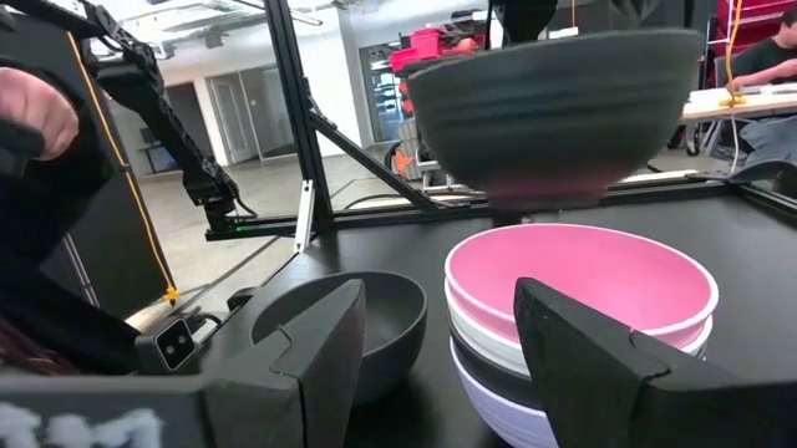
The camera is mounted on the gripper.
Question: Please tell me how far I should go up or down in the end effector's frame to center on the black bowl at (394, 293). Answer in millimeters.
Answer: 141 millimeters down.

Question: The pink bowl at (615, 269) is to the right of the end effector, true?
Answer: Yes.

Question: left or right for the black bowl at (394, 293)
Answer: Left.

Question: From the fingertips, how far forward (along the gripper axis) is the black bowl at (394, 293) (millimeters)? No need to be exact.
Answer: Approximately 249 millimeters.

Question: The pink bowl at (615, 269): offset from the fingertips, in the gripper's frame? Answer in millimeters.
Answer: 139 millimeters right, 71 millimeters down and 159 millimeters forward.

